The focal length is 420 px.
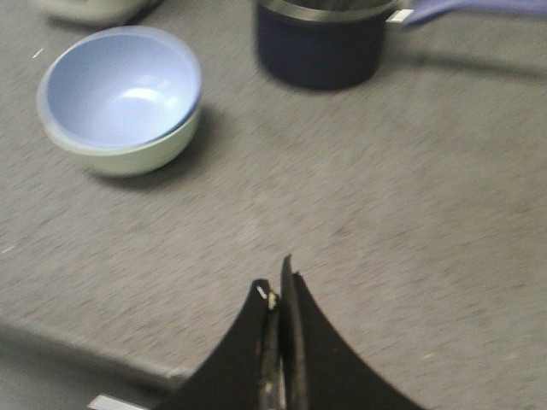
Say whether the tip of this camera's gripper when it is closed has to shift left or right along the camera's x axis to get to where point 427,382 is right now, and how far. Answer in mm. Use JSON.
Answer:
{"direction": "right", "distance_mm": 101}

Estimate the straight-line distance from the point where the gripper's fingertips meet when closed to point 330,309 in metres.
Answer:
0.209

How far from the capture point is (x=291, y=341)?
83 mm

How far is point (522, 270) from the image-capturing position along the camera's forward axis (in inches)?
13.32

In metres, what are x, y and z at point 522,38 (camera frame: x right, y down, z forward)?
(0.345, -0.214, 0.581)

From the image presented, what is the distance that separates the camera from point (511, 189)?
397 mm

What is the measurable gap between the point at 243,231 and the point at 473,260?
19.0 centimetres

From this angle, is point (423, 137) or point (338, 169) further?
point (423, 137)

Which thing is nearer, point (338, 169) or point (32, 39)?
point (338, 169)

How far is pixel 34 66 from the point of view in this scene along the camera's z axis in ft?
1.712

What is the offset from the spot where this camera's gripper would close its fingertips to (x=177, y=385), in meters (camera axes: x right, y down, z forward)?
(-0.065, 0.094, 0.163)

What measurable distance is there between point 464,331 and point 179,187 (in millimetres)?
264

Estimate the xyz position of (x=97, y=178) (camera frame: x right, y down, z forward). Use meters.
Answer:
(-0.165, -0.016, 0.401)

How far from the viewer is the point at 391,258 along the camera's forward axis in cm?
34.5

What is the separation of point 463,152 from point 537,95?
0.502 ft

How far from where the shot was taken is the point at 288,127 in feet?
1.485

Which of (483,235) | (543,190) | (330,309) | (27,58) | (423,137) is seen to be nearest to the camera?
(330,309)

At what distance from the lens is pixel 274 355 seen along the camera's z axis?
8.8cm

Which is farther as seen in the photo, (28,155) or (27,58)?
(27,58)

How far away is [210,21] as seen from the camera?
1.979ft

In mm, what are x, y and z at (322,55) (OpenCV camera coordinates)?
(55, -148, 447)

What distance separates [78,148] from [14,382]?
177mm

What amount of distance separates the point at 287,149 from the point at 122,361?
0.798 feet

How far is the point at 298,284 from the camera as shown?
10.7cm

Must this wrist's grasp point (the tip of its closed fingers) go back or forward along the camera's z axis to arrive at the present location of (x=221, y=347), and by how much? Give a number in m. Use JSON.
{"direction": "back", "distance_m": 0.037}

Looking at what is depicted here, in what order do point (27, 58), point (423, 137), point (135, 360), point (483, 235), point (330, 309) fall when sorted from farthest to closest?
point (27, 58) > point (423, 137) > point (483, 235) > point (330, 309) > point (135, 360)

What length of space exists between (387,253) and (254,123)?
0.202m
